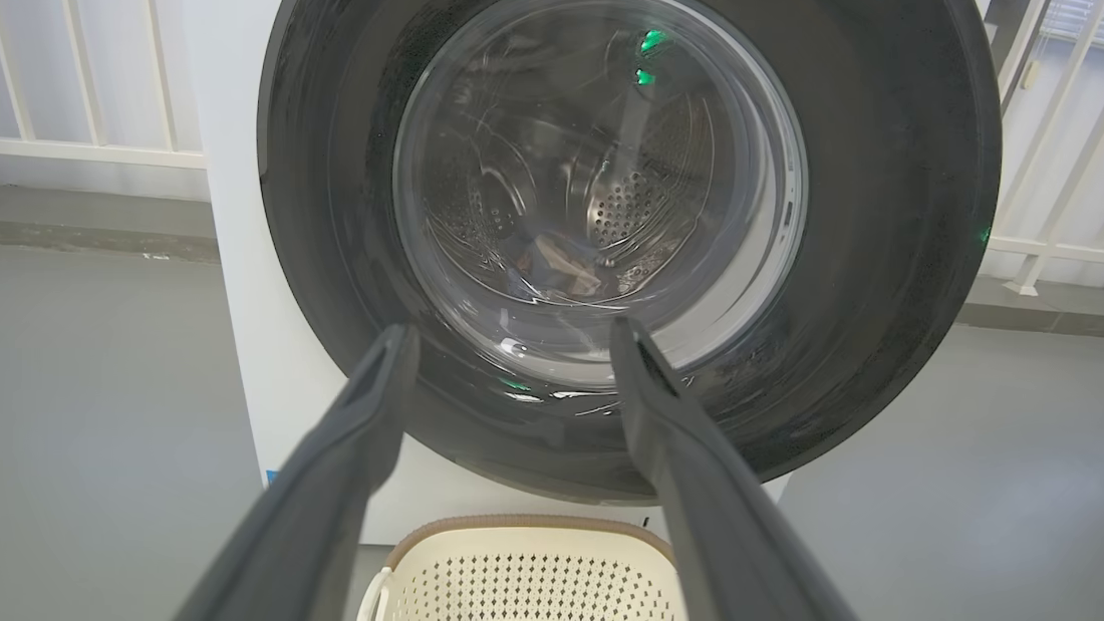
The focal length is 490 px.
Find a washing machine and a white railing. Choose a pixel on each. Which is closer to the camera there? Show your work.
Washing machine: pixel (580, 110), depth ≈ 37.7 cm
White railing: pixel (27, 145), depth ≈ 96.3 cm
Compare the depths: 37.7 < 96.3
Closer: washing machine
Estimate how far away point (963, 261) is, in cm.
26.7
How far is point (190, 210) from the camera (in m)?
1.096
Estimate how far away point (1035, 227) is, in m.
1.015
